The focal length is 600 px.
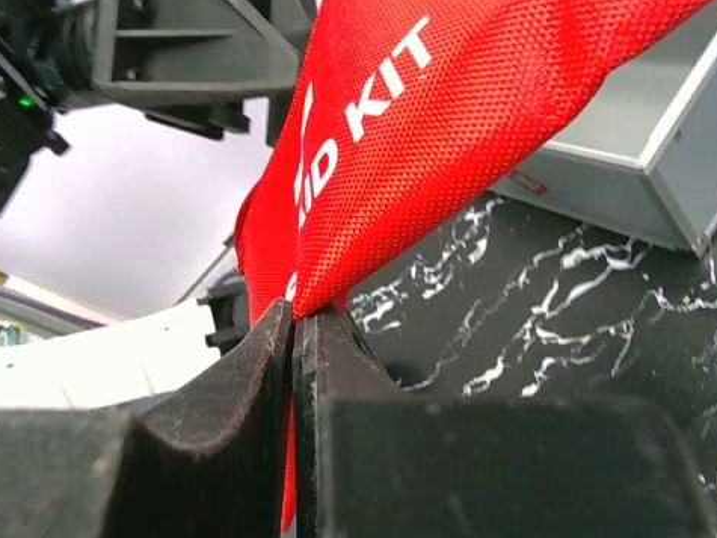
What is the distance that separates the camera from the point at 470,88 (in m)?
0.104

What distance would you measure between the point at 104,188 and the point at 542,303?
20.52 inches

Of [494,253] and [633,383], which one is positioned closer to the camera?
[633,383]

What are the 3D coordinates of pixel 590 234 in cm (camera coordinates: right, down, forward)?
(18.2, -2.7, 47.2)

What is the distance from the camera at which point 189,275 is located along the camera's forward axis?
2.715ft

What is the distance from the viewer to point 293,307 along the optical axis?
0.433 ft

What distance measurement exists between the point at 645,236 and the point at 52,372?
44.9 cm

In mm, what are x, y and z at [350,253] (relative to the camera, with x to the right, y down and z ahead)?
(-2, -3, 121)

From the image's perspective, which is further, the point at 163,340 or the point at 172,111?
the point at 163,340

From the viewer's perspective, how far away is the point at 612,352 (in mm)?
422

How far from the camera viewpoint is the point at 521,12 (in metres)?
0.099

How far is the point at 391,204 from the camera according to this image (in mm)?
113

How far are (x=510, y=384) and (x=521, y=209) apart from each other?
0.513 ft

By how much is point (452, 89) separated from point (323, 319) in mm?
52

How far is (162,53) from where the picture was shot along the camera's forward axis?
0.753ft

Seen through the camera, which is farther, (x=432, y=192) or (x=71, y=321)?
(x=71, y=321)

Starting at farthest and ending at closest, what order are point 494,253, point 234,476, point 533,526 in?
point 494,253 → point 234,476 → point 533,526

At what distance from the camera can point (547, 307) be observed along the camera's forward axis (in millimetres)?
469

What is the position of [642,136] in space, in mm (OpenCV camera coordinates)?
(226, -105, 477)

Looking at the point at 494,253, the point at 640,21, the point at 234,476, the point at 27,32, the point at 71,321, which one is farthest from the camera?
the point at 71,321

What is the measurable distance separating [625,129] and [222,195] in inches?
19.06

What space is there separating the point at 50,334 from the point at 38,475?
820 mm

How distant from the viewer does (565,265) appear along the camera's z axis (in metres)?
0.475
